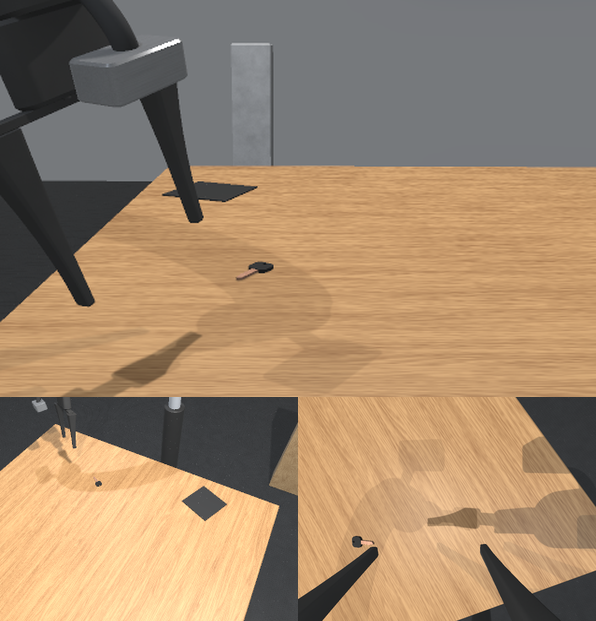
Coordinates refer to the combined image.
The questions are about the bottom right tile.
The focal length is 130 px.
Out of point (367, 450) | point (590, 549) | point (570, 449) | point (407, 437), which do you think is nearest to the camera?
point (590, 549)

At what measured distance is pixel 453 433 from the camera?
183 mm

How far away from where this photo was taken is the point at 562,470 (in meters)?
0.152

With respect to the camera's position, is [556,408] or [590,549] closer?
[590,549]

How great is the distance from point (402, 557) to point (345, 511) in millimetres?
149

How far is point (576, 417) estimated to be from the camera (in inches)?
31.22

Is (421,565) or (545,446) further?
(421,565)

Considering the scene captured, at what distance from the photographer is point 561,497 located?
154mm

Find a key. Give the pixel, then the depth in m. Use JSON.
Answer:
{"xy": [359, 541], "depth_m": 0.237}

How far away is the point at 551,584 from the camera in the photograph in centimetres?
16.2

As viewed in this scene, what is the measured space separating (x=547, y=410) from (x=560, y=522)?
108.6cm

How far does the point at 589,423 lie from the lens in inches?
30.68

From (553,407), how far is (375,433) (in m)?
1.154

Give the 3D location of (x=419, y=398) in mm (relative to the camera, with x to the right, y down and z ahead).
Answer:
(-43, -170, 193)

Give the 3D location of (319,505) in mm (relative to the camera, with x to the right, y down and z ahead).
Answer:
(-270, -7, 264)

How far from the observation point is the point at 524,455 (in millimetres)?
161

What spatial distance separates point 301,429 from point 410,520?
1.027ft

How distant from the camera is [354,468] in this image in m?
0.234
